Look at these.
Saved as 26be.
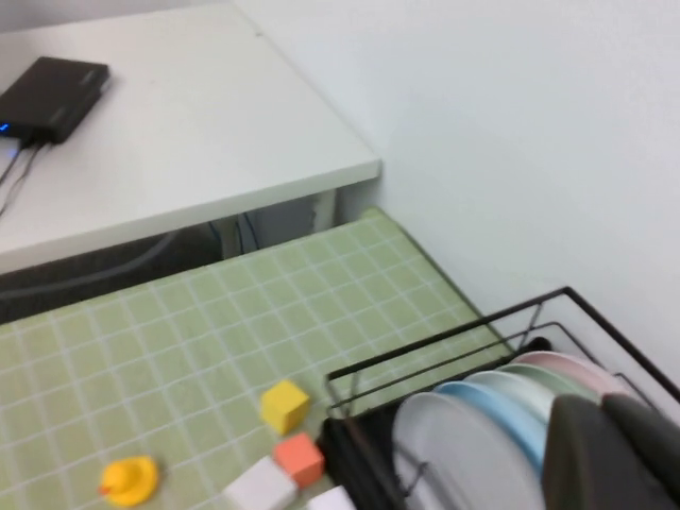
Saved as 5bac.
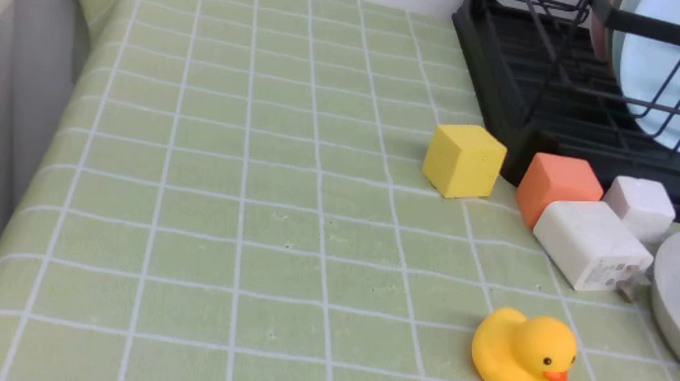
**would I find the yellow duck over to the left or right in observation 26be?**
left

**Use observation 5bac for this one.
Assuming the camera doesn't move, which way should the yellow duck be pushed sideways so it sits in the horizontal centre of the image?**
left

